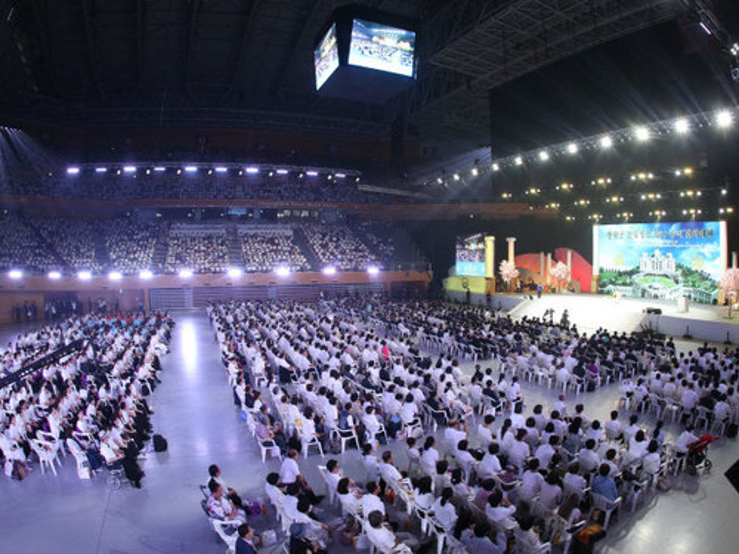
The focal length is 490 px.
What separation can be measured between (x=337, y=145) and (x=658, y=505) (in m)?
38.6

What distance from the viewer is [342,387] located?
38.6 ft

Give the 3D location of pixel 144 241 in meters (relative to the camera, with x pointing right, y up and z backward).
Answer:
(-15.56, 2.46, -34.65)

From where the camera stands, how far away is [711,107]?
45.2ft

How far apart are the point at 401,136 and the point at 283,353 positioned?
21.9 metres

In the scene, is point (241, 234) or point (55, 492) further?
point (241, 234)

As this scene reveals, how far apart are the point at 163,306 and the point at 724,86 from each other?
3120 centimetres

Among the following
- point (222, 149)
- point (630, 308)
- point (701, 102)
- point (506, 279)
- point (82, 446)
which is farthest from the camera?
point (222, 149)

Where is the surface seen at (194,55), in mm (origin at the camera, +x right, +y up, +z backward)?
(-10539, 13404, -30062)

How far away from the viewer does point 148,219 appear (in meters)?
38.3

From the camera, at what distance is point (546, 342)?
16.7 meters

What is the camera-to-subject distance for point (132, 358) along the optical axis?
1538 centimetres

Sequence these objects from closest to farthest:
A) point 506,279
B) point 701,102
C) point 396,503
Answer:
point 396,503, point 701,102, point 506,279

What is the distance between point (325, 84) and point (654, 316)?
56.3 feet

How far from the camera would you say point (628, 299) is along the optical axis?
26.6 meters

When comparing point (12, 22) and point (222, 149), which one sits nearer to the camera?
point (12, 22)

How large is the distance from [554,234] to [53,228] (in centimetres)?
3417

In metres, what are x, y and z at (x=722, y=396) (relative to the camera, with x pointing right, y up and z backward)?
(7.67, -2.60, -10.21)

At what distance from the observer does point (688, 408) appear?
34.2 feet

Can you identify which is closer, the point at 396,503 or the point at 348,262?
the point at 396,503

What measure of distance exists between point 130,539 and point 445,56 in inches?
785

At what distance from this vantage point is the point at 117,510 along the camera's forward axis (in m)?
7.90

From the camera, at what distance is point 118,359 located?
15.7m
